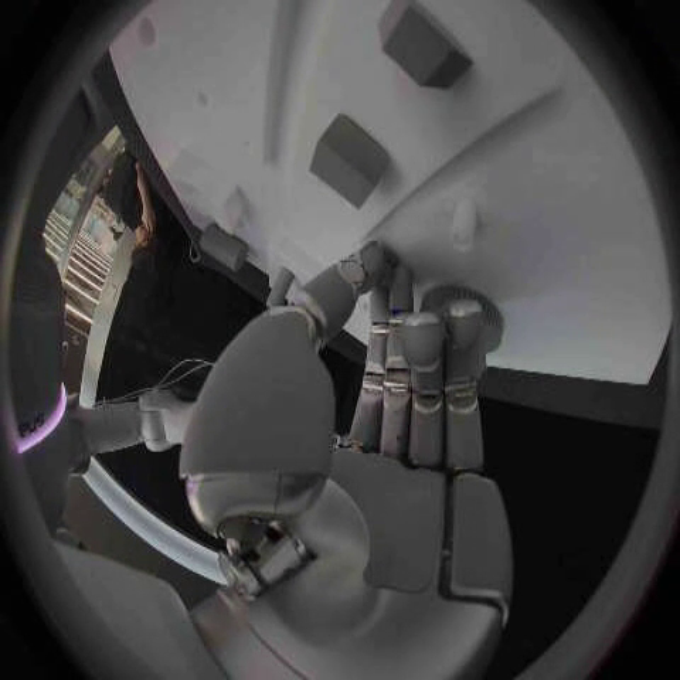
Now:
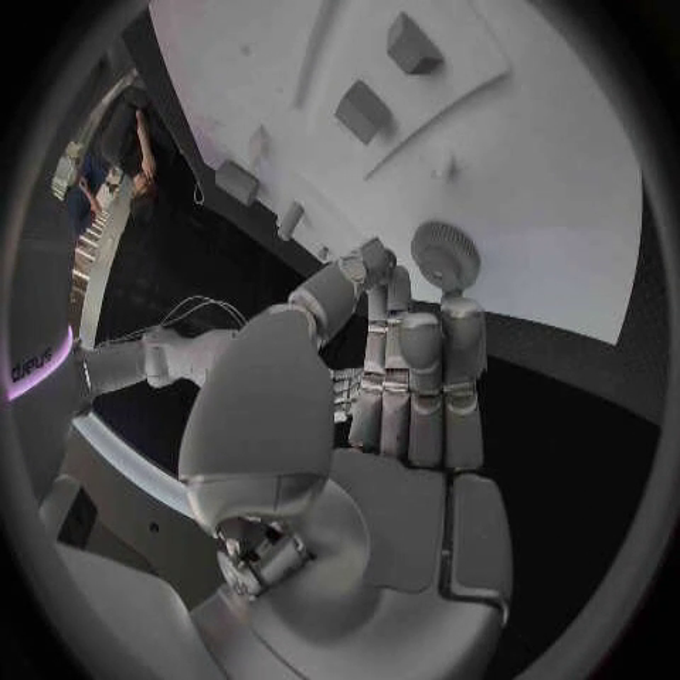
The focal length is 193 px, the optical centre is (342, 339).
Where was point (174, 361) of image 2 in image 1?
[172, 426]
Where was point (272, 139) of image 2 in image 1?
[252, 200]
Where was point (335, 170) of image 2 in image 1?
[324, 233]
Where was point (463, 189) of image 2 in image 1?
[487, 246]
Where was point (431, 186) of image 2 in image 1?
[445, 245]
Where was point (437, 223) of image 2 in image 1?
[452, 287]
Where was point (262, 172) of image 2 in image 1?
[247, 234]
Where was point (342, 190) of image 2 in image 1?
[335, 254]
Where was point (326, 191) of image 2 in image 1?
[317, 256]
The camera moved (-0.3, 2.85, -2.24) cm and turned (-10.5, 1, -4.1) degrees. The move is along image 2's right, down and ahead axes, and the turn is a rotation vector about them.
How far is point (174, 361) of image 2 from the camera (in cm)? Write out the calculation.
Match in image 1: (172, 426)
Lens distortion: too large to triangulate
Estimated depth ≈ 32.4 cm
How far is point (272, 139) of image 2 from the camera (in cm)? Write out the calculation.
Match in image 1: (252, 200)
Lens distortion: too large to triangulate
Estimated depth ≈ 12.7 cm
